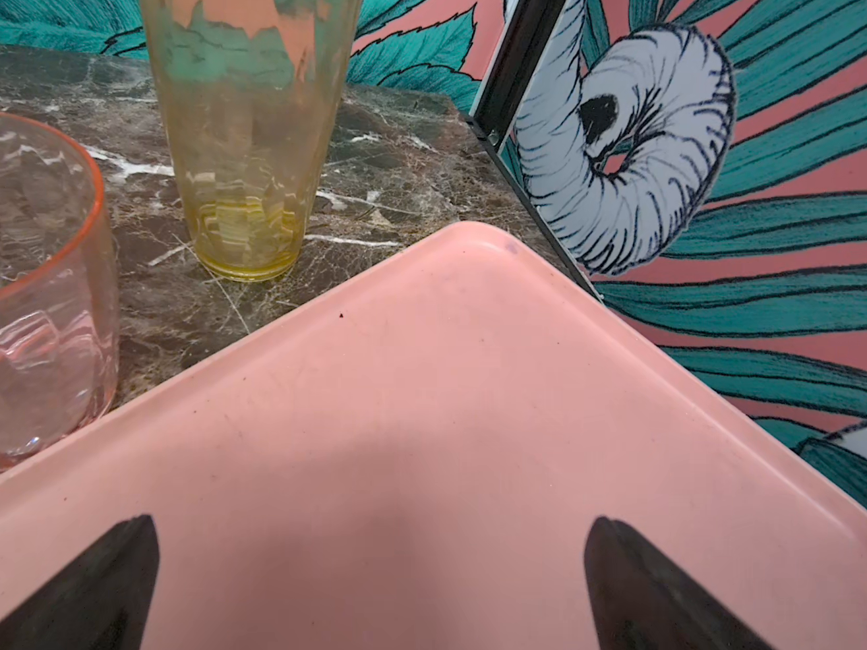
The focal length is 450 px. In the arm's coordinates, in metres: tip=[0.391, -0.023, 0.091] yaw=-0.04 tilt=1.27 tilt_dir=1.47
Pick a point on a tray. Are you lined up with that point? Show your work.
Tray: at (424, 395)
Spot straight below the gripper: (317, 630)
Error right in the picture: about 0.045 m
Error up in the picture: about 0.089 m
Picture right, in the arm's axes = (cos(yaw), sin(yaw)) = (cos(-0.04), sin(-0.04)) = (0.999, -0.040)
Picture up, in the arm's axes = (-sin(yaw), cos(yaw)) = (0.040, 0.999)
Move = error right * picture right + error up * picture up = 0.045 * (0.999, -0.040) + 0.089 * (0.040, 0.999) = (0.049, 0.087) m
Goal = tip + move = (0.391, -0.023) + (0.049, 0.087) = (0.440, 0.064) m
Length of the move = sqrt(0.049^2 + 0.087^2) = 0.100 m
Lined up (within 0.02 m)? 0.100 >= 0.02, so no
